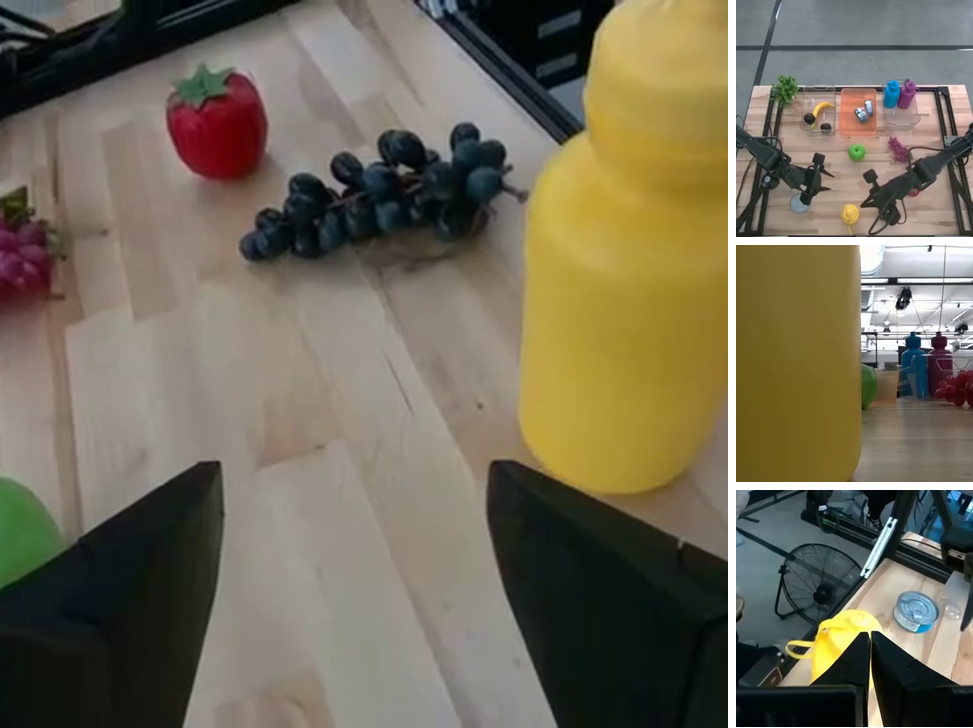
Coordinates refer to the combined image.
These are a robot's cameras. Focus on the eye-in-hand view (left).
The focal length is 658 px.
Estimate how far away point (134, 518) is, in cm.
8.1
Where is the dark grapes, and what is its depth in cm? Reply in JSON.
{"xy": [384, 181], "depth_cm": 35.5}
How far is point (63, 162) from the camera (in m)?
0.51
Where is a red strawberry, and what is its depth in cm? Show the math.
Position in the image: (217, 122)
Endpoints: (208, 179), (223, 70)
Span in pixels = sqrt((223 - 208)**2 + (179 - 70)**2) = 110 px
Physical span ~ 6.6 cm
Distance from the camera = focal length * physical span / span in pixels = 658 * 6.6 / 110 = 39.5 cm
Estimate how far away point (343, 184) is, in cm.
41.2
